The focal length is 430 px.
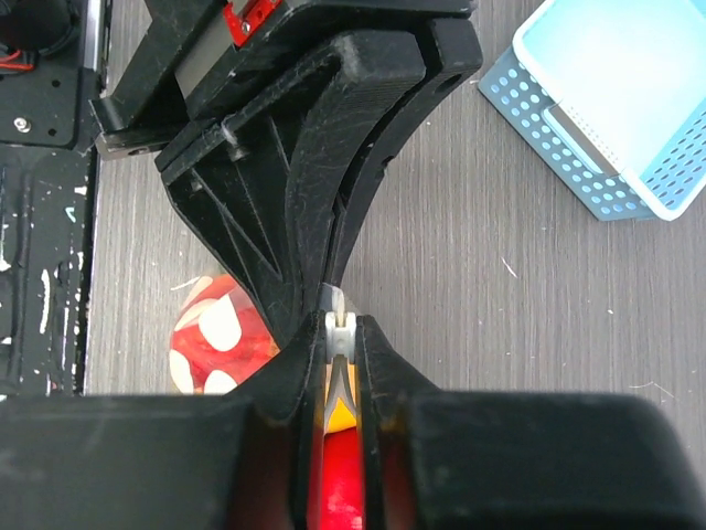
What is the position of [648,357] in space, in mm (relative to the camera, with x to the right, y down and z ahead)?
(316, 91, 450)

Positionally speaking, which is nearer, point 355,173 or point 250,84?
point 250,84

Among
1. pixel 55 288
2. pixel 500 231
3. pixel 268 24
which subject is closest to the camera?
pixel 268 24

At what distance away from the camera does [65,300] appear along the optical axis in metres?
0.34

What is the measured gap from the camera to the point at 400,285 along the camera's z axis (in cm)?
40.0

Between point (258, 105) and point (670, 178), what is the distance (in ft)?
1.50

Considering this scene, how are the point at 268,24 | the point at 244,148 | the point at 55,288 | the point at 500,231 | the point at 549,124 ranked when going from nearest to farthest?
1. the point at 268,24
2. the point at 244,148
3. the point at 55,288
4. the point at 549,124
5. the point at 500,231

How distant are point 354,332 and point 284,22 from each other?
81mm

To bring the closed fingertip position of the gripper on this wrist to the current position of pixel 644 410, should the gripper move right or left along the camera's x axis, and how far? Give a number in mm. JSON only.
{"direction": "right", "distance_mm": 26}

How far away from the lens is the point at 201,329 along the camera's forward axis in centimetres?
21.1

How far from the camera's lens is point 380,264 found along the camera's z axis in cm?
39.7

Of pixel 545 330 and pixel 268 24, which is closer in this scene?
pixel 268 24

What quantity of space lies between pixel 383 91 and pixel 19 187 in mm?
366

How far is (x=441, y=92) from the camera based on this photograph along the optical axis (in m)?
0.11

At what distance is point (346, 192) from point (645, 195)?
344 millimetres

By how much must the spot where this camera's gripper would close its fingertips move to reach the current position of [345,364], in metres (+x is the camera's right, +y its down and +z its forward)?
(0.002, 0.011, -0.020)

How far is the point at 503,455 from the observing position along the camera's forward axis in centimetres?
3.1

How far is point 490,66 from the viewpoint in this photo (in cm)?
42.8

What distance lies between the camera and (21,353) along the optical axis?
13.24 inches

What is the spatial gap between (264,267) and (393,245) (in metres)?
0.26

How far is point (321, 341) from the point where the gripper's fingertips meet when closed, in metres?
0.03

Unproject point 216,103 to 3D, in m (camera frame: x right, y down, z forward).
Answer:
(-0.031, -0.039, 0.101)

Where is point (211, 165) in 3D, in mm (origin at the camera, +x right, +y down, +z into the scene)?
(-42, -32, 134)

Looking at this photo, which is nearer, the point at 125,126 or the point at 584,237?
the point at 125,126

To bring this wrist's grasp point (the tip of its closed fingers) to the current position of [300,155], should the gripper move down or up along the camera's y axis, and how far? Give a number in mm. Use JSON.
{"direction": "up", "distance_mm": 45}

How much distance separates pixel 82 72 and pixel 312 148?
1.162 feet

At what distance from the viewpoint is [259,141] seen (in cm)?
12.1
